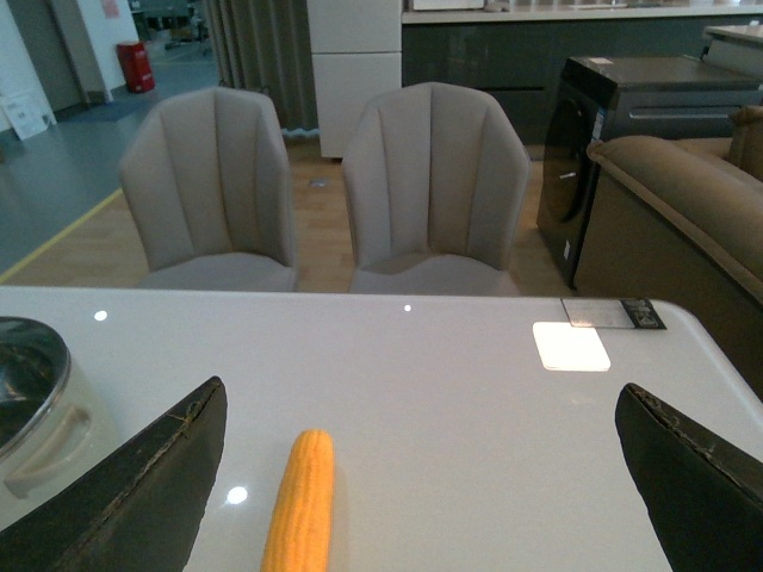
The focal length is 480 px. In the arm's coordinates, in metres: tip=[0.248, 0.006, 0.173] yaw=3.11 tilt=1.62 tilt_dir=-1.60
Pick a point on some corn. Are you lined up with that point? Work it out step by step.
Corn: at (301, 501)
Spot straight below the gripper: below the image
Offset right in the image ≈ -0.083 m
Offset up in the image ≈ 0.188 m
Image right, in the arm's axes = (cos(yaw), sin(yaw)) = (cos(3.11), sin(3.11)) = (-1.000, 0.032)
Image up, in the arm's axes = (-sin(yaw), cos(yaw)) = (-0.032, -1.000)
Move = offset right × image right + offset up × image up = -0.083 × (-1.000, 0.032) + 0.188 × (-0.032, -1.000) = (0.077, -0.191) m
Target = tip + move = (0.248, 0.006) + (0.077, -0.191) = (0.325, -0.185) m
Distance to move = √(0.077² + (-0.191)²) = 0.206 m
Lined up (within 0.02 m)? 0.206 ≥ 0.02, so no
